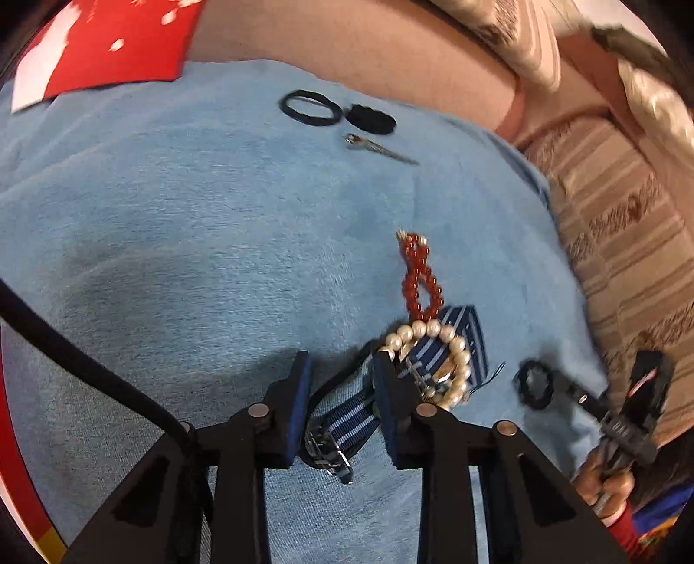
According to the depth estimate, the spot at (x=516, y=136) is 439mm from the camera.
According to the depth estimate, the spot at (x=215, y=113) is 152mm from the camera.
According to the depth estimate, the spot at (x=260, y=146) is 157mm from the camera.
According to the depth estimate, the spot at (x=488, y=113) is 365mm from the camera.
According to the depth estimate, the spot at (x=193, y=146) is 133mm from the camera.
